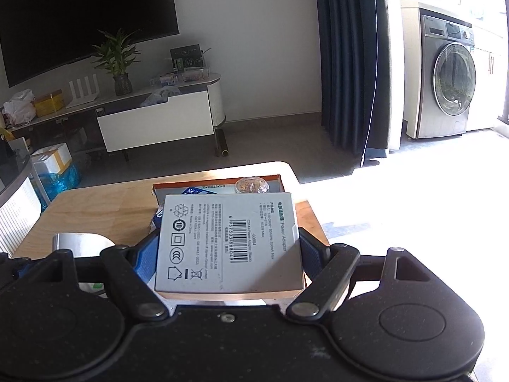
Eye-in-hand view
Q1. need width of the white box at (235,246)
A. 32 millimeters B. 63 millimeters
A1. B. 63 millimeters

Q2. Need depth of the white box at (235,246) from the camera.
A. 212 millimeters B. 112 millimeters
A2. B. 112 millimeters

